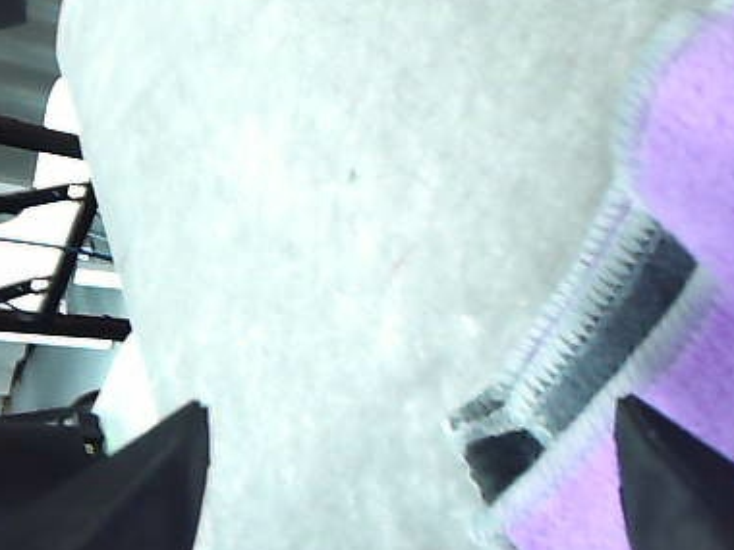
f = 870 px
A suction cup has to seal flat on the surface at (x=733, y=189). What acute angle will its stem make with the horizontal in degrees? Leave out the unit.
70

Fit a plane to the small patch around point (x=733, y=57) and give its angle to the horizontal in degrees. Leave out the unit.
21

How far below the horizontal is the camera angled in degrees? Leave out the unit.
32

